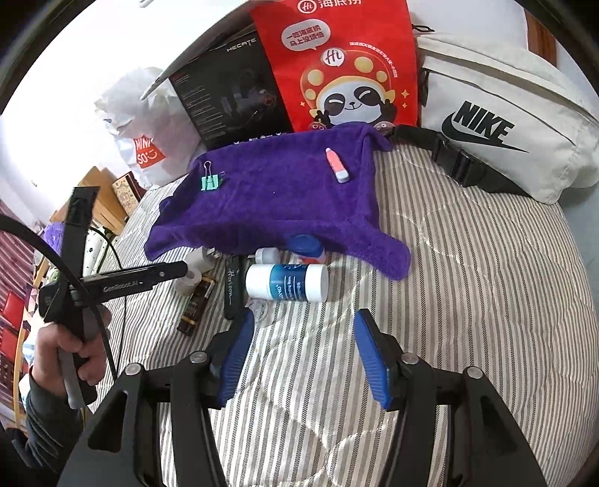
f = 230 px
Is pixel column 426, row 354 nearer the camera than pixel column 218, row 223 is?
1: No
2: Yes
2: Yes
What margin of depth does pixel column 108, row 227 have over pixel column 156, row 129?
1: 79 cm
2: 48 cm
2: 48 cm
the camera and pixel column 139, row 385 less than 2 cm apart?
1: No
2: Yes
1: No
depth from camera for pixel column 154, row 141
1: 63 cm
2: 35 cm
2: 35 cm
